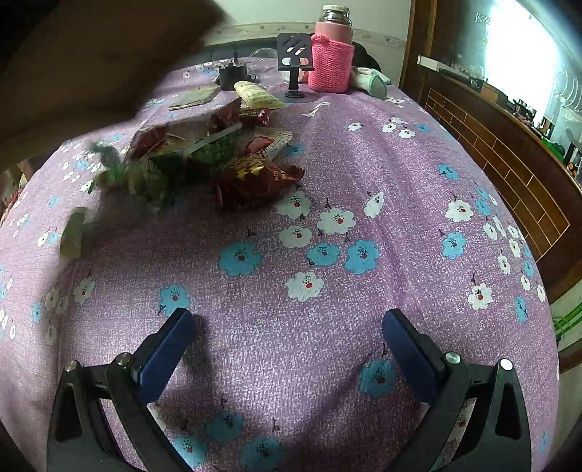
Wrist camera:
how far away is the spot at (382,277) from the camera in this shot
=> Roughly 12.5 centimetres
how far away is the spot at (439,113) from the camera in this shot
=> Roughly 76.2 centimetres
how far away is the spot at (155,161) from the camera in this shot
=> Roughly 14.4 centimetres
